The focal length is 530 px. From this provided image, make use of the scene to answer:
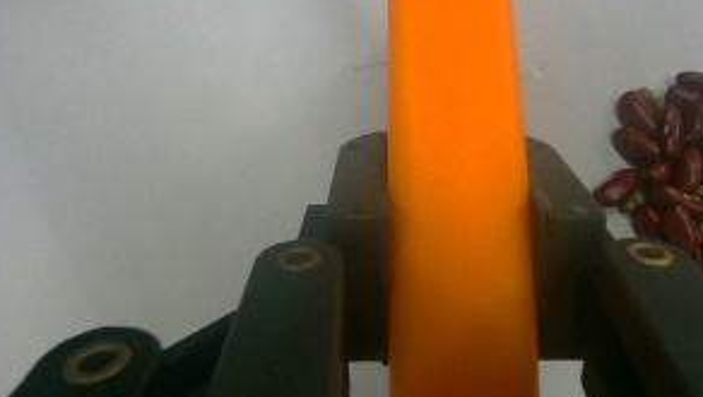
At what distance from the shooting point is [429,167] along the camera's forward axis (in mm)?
82

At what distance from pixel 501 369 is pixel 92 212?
0.145 meters

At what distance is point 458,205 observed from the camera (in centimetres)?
8.0

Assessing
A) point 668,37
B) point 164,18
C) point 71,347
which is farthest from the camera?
point 164,18

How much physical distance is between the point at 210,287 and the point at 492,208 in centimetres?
10.9

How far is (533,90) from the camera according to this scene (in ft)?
0.525

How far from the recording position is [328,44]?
0.572 feet

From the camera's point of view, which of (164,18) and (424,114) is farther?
(164,18)

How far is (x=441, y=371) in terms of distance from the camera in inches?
3.06

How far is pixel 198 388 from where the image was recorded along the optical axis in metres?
0.068

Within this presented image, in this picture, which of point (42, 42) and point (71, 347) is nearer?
point (71, 347)

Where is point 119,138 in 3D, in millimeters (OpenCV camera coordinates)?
(-75, -20, 179)

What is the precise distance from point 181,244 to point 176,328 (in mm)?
25

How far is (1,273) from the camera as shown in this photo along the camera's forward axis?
175 millimetres

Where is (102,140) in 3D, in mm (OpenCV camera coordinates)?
(-81, -19, 180)

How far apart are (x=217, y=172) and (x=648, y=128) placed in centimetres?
13.4

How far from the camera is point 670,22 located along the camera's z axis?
15.8cm

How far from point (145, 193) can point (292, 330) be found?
12.8 cm

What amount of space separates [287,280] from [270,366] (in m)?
0.016

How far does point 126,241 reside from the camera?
0.171 m

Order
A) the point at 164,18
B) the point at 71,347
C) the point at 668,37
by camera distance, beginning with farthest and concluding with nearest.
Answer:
the point at 164,18
the point at 668,37
the point at 71,347

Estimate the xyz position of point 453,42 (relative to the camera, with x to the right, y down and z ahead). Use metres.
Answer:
(0.016, -0.025, 0.081)
